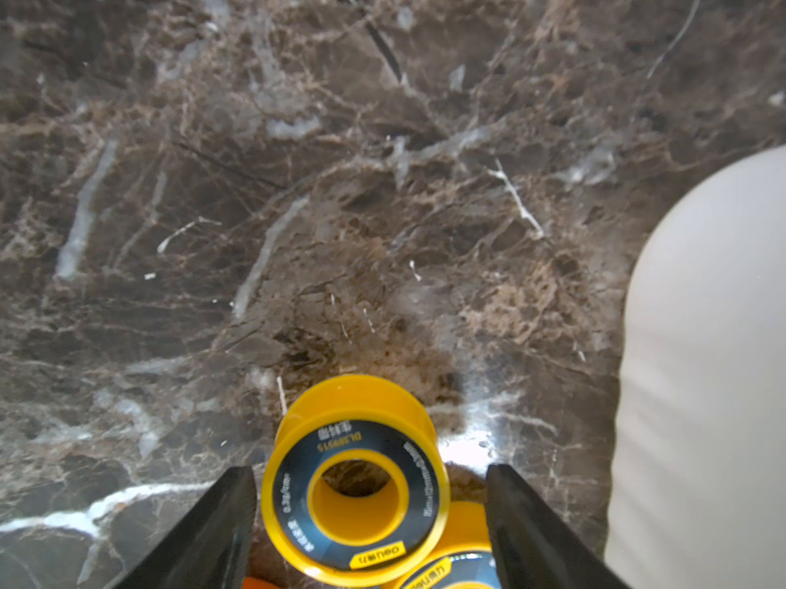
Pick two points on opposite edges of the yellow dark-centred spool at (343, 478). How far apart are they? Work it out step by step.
Physical size ≈ 5.4 cm
Edges: (269, 461), (449, 502)
Size in pixels = √((449 - 269)² + (502 - 461)²) = 185 px
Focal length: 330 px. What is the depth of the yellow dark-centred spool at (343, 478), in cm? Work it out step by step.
Depth = focal length · physical size / size in pixels = 330 · 5.4 / 185 = 9.6 cm
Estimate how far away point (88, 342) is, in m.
0.104
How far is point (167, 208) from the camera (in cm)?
9.8
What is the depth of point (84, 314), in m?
0.102
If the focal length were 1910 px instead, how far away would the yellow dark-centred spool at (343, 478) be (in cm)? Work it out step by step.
Depth = focal length · physical size / size in pixels = 1910 · 5.4 / 185 = 55.8 cm
